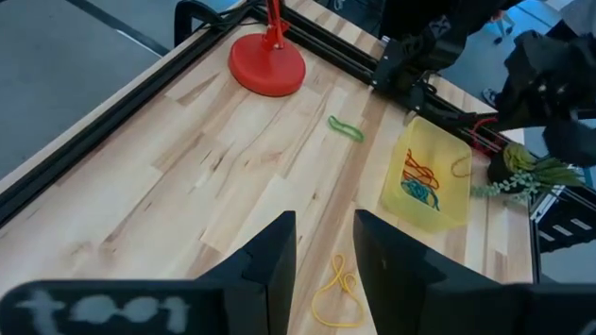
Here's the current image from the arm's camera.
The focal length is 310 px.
Taking depth into account, what's the distance between the spot at pixel [97, 226] and the spot at pixel [300, 60] (millimeters)? Number only.
450
Is the spot at pixel [66, 259] nearer than 500 millimetres to the camera or not?
yes
Estimate the camera's range to the spot at pixel [303, 320]. I need it in millimeters. Number only.
387
What distance is the spot at pixel [307, 269] from the camera at (millimeters)? Number only.
424
Quick one: depth of the spot at pixel [121, 179] (millimeters)? Number only.
406
Looking at this photo, what's the depth of the spot at pixel [300, 60] (millimeters)? Number only.
612
In this picture, how far from the camera is the spot at pixel [97, 226] (millimeters)? Number only.
369
